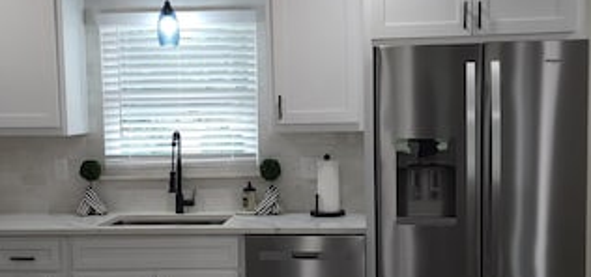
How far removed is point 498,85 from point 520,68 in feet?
0.37

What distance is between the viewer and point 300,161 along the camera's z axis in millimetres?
4127

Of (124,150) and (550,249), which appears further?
(124,150)

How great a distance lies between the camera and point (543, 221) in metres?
3.18

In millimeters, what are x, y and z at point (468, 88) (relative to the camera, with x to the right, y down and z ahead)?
(703, -201, 3150)

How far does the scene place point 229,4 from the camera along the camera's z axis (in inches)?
162

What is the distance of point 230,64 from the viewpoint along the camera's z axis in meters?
4.17

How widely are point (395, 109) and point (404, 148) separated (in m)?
0.17

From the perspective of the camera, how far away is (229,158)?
13.8 feet

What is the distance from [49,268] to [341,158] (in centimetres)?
157

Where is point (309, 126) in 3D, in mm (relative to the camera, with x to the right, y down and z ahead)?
(68, -58, 3735)

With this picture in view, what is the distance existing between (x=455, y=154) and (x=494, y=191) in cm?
22

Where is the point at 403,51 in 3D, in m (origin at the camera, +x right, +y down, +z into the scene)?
(0.44, -0.36, 3.20)

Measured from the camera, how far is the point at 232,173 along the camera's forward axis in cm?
417

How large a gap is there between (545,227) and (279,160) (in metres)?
1.49

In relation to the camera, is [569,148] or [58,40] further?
[58,40]

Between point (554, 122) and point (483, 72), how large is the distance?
35 cm

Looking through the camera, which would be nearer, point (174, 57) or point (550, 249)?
point (550, 249)

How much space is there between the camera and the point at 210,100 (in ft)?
13.8

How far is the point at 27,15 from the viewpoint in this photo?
3.82 metres

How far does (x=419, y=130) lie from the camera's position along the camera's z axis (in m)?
3.22
